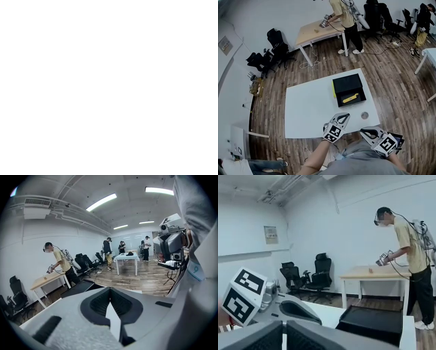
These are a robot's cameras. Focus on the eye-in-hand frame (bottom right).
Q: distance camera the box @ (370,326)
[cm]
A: About 40.5 centimeters from the camera.
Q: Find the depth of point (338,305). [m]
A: Its depth is about 2.412 meters.
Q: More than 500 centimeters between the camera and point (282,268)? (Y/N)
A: N
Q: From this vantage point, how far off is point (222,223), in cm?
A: I'd say 171.3 centimeters.
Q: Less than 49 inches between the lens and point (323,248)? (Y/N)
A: N
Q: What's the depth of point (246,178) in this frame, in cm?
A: About 184.4 centimeters from the camera.
